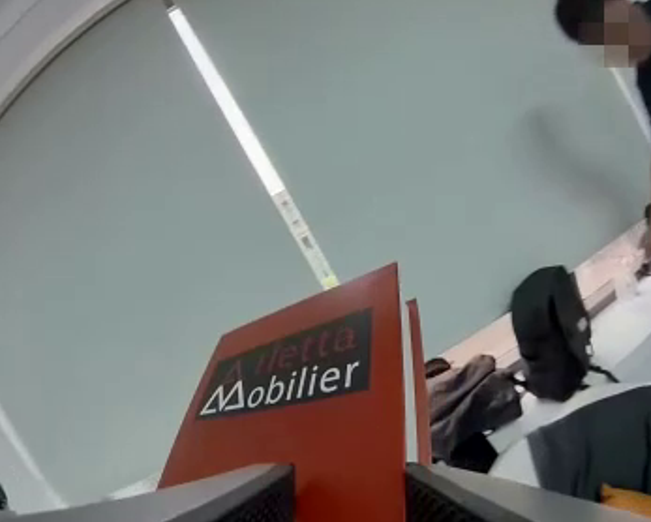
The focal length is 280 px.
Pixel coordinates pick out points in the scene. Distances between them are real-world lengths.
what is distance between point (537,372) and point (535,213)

~55.3 cm

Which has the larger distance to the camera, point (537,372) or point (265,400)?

Point (537,372).

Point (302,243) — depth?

Close to 87.3 cm.

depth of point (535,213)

Roughly 87.3 cm from the viewpoint.

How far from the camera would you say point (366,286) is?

17.3 cm.

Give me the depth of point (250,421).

Somewhere near 13.1 cm.

